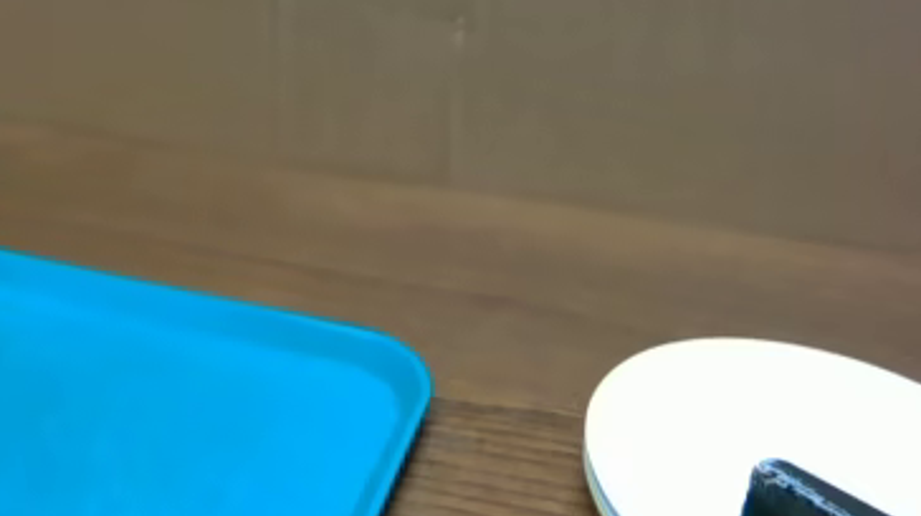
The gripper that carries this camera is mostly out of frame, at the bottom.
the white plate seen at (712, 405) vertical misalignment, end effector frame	18 cm down.
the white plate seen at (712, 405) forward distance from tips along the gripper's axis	24 cm.
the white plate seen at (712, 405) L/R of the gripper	Right.
